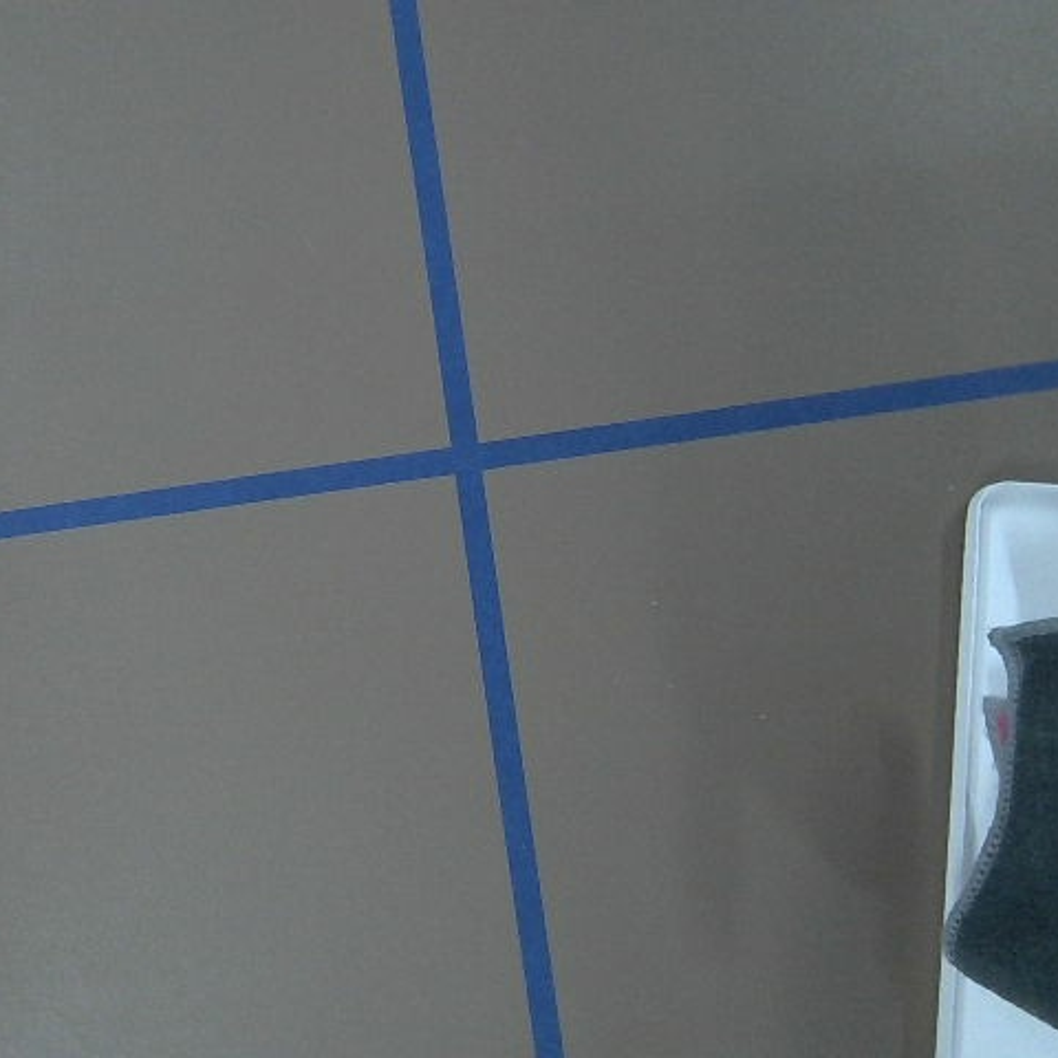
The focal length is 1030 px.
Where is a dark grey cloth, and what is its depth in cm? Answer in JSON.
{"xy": [1028, 915], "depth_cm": 29.5}
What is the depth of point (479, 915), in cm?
39.1
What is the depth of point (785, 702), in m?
0.387
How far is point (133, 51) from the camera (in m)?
0.430
